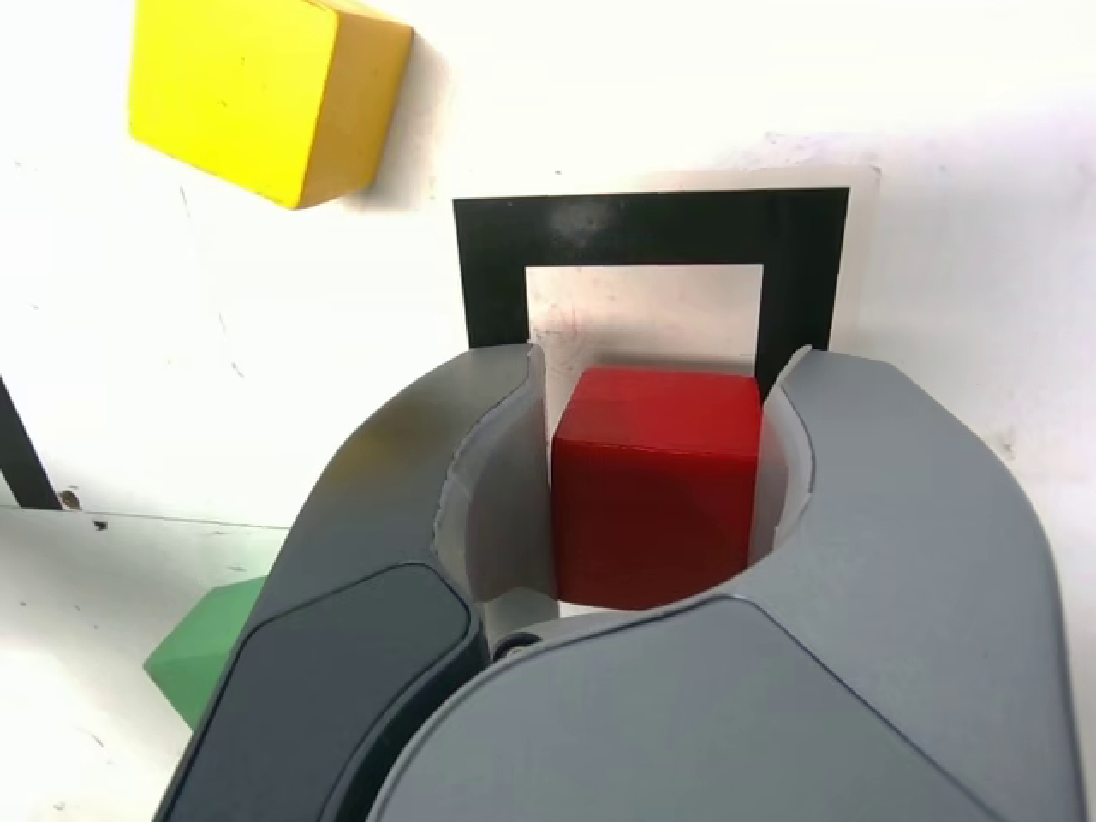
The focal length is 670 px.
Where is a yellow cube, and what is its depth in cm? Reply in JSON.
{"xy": [268, 93], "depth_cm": 13.1}
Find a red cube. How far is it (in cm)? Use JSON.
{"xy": [653, 446], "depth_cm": 12.2}
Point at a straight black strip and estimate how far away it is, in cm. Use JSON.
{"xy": [40, 495], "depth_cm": 25.2}
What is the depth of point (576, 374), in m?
0.190
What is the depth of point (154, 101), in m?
0.136
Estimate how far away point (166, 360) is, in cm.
21.4
